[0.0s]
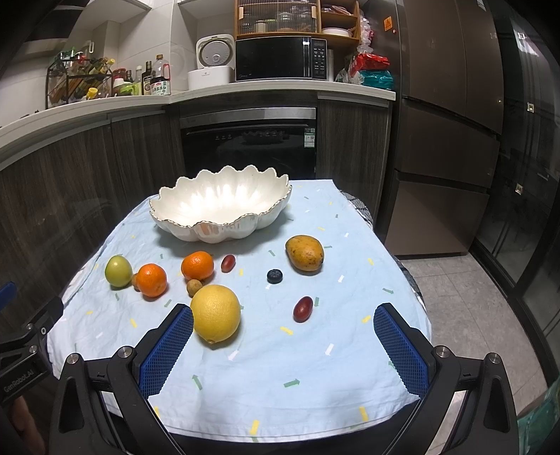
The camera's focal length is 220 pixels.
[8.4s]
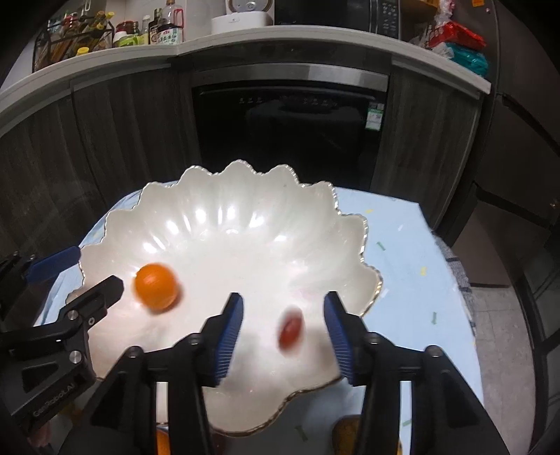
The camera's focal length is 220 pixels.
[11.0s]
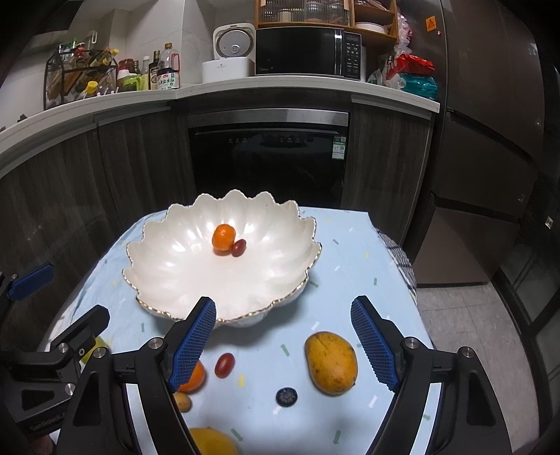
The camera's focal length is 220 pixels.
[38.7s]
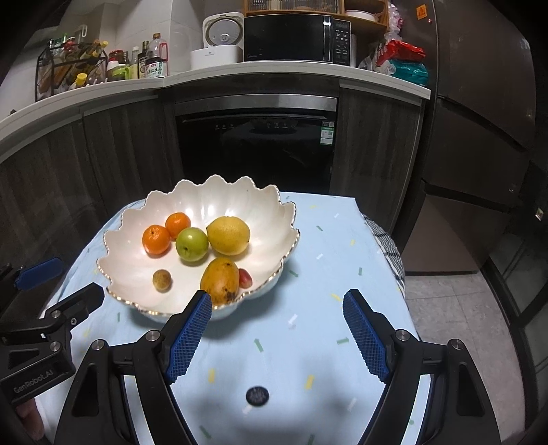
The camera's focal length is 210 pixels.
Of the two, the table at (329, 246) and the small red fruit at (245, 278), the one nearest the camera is the small red fruit.
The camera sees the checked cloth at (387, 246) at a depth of 12.8 in.
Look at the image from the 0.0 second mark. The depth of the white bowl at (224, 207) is 19.1 in.
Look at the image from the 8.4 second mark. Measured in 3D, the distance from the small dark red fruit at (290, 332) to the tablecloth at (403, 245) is 7.4 in.
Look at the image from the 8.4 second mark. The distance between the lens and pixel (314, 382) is 4.1 in.
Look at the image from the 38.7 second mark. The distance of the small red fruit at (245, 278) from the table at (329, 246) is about 5.7 in.
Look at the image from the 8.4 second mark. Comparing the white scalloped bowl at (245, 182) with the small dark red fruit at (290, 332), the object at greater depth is the white scalloped bowl.
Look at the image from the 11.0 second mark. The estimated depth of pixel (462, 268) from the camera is 31.2 in.
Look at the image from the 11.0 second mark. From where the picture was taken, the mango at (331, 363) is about 7.0 in away.
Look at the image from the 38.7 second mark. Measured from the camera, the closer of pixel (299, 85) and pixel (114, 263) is pixel (114, 263).
